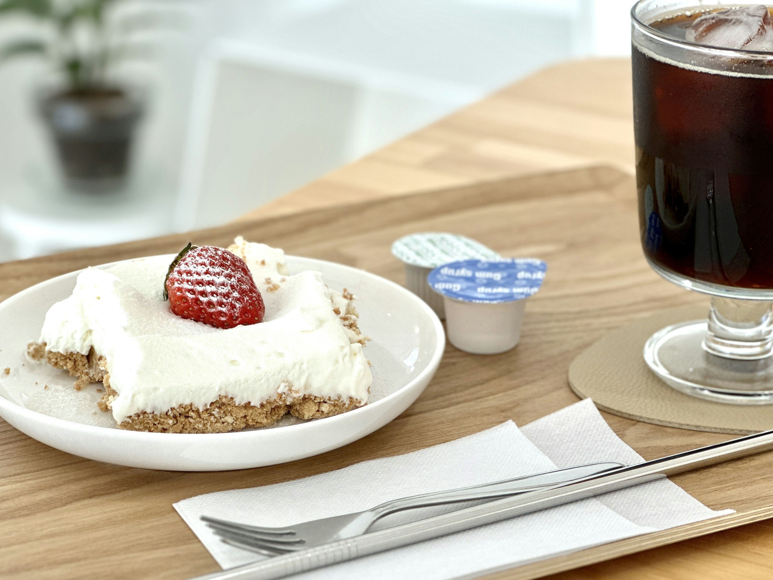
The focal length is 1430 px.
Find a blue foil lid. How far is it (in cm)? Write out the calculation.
Location: (488, 279)
Edge pixels: (430, 282), (544, 276)
Apparent size = sqrt((544 - 430)^2 + (282 - 276)^2) = 114 px
True size: about 4.1 cm
Depth = focal length * true size / apparent size = 1430 * 4.1 / 114 = 51.4 cm
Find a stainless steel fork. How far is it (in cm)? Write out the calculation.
Location: (368, 517)
Edge pixels: (226, 542), (624, 465)
Apparent size = sqrt((624 - 226)^2 + (542 - 465)^2) = 405 px
True size: about 11.4 cm
Depth = focal length * true size / apparent size = 1430 * 11.4 / 405 = 40.3 cm
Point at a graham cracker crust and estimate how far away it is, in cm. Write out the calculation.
Location: (189, 414)
Edge pixels: (29, 356), (363, 403)
Apparent size = sqrt((363 - 29)^2 + (403 - 356)^2) = 337 px
True size: about 10.2 cm
Depth = focal length * true size / apparent size = 1430 * 10.2 / 337 = 43.3 cm
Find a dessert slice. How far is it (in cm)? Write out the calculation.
Location: (208, 356)
Edge pixels: (32, 344), (368, 363)
Apparent size = sqrt((368 - 32)^2 + (363 - 344)^2) = 337 px
True size: about 10.3 cm
Depth = focal length * true size / apparent size = 1430 * 10.3 / 337 = 43.7 cm
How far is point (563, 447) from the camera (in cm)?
45.3
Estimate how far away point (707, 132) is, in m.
0.449
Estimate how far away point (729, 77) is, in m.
0.436
